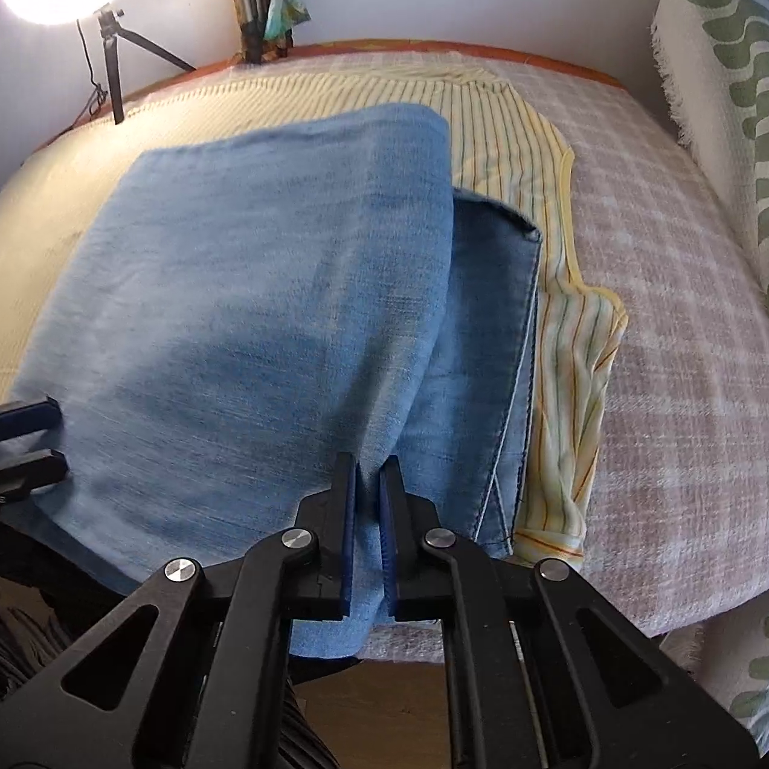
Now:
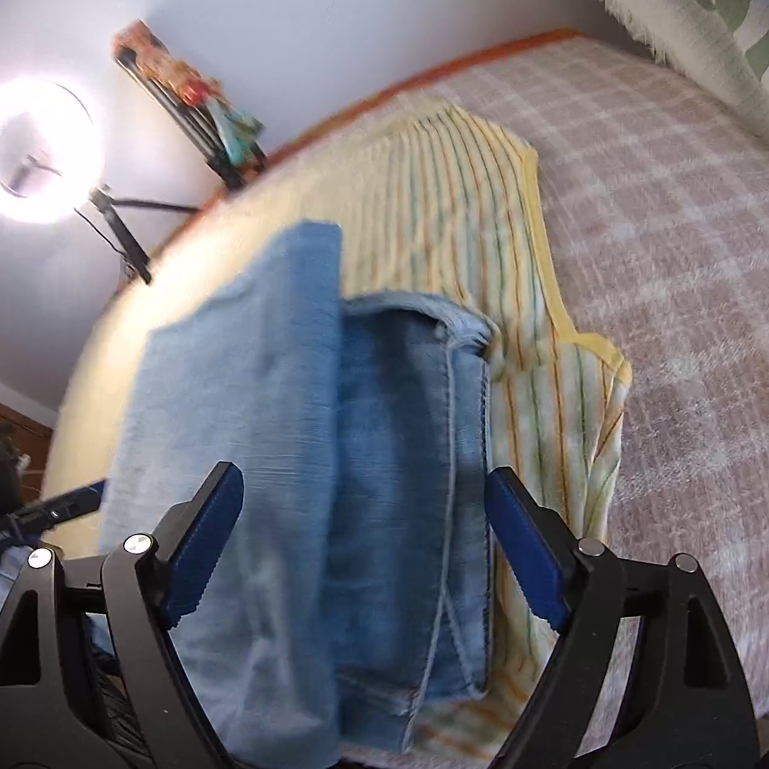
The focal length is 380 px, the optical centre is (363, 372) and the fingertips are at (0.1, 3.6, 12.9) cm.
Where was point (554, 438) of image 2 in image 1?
[569, 348]
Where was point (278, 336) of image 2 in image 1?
[397, 182]
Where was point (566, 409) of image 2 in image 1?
[581, 330]
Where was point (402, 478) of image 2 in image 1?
[464, 340]
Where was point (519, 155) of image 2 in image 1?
[561, 149]
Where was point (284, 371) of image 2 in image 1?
[409, 214]
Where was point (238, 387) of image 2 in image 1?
[317, 214]
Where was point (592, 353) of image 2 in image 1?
[608, 299]
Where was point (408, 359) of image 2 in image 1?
[492, 246]
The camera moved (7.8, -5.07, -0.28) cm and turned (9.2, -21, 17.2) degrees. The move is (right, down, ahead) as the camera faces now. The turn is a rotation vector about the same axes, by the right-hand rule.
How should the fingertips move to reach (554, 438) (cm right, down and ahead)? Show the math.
Same point in image 1: (569, 348)
Lens distortion: too large to triangulate
Depth ≈ 12.3 cm
Right of the camera ≈ 6.9 cm
Down from the camera ≈ 2.4 cm
From the fingertips = (right, down, depth) - fingertips = (6.9, 2.4, 12.3) - (0.1, 3.6, 12.9) = (6.8, -1.2, -0.6) cm
Between the fingers? no
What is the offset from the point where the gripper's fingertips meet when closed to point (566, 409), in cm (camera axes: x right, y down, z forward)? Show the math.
Same point in image 1: (581, 330)
Lens distortion: too large to triangulate
Depth ≈ 12.1 cm
Right of the camera ≈ 7.2 cm
Down from the camera ≈ 1.3 cm
From the fingertips = (right, down, depth) - fingertips = (7.2, 1.3, 12.1) - (0.1, 3.6, 12.9) = (7.1, -2.3, -0.8) cm
Between the fingers? no
